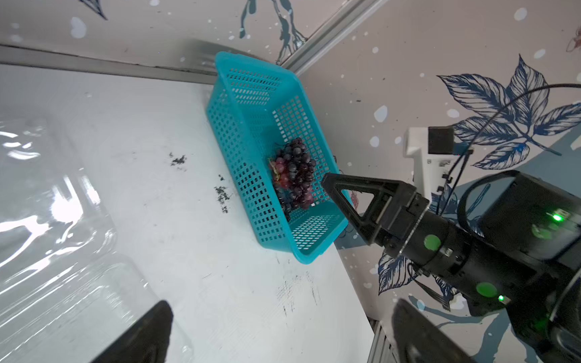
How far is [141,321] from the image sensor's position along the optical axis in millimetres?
77

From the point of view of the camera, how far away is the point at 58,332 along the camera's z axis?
0.671ft

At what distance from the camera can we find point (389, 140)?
53.9 centimetres

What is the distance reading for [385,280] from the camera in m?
0.633

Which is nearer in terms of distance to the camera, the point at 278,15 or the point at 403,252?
the point at 403,252

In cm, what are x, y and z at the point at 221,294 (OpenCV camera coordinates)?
(-10.6, 16.2, 34.0)

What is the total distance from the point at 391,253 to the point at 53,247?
0.342 m

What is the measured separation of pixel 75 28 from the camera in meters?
0.286

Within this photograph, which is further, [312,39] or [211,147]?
[312,39]

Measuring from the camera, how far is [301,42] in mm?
579

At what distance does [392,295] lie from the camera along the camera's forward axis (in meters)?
0.633

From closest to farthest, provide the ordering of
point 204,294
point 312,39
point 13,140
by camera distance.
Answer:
point 13,140
point 204,294
point 312,39

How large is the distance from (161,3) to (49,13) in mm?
130

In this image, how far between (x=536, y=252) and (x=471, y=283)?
0.057m

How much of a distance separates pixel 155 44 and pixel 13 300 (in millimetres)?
366

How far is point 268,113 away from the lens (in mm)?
584

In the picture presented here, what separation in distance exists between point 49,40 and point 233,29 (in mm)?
276

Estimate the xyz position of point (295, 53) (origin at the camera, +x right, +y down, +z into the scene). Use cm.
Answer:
(1.2, -31.8, 60.0)

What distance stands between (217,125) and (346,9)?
15.32 inches

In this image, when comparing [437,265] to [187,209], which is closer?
[437,265]

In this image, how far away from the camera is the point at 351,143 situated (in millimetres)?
591

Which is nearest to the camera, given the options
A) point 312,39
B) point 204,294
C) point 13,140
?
point 13,140

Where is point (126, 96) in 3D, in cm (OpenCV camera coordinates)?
(-24.5, -12.0, 32.8)
